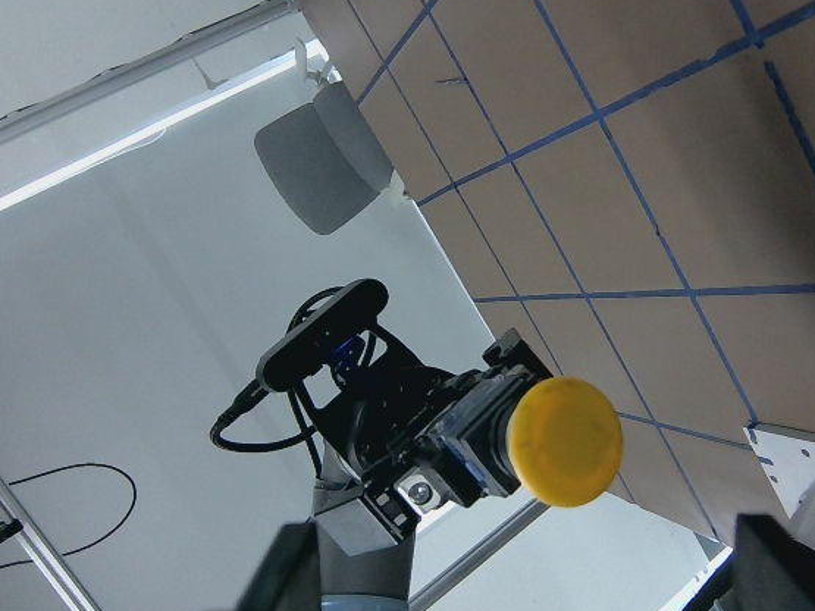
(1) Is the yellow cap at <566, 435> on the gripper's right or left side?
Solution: Easy: right.
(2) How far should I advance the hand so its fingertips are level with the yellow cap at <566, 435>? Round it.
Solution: Estimated 6 centimetres.
